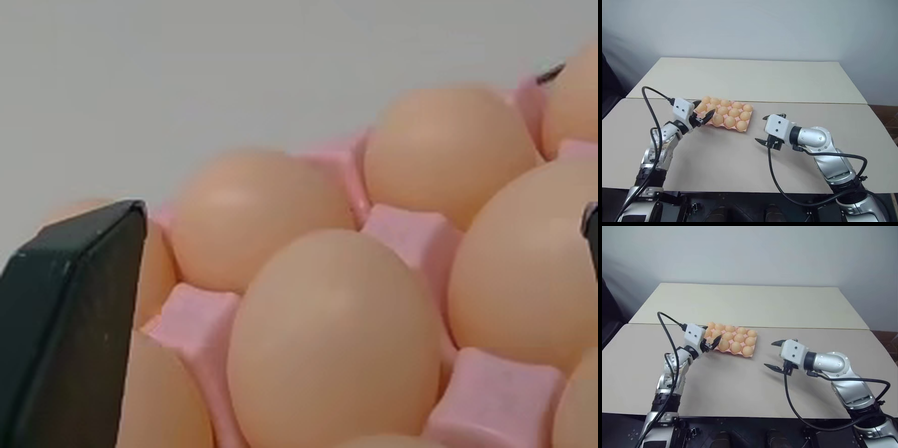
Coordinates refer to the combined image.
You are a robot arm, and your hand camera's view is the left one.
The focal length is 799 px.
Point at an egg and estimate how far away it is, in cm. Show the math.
Location: (332, 343)
Edge pixels: (228, 376), (436, 310)
Size in pixels = sqrt((436 - 228)**2 + (376 - 310)**2) = 218 px
Physical size ~ 3.9 cm
Distance = focal length * physical size / size in pixels = 799 * 3.9 / 218 = 14.3 cm
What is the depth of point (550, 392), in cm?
12.8
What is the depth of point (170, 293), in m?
0.169
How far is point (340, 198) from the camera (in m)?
0.176
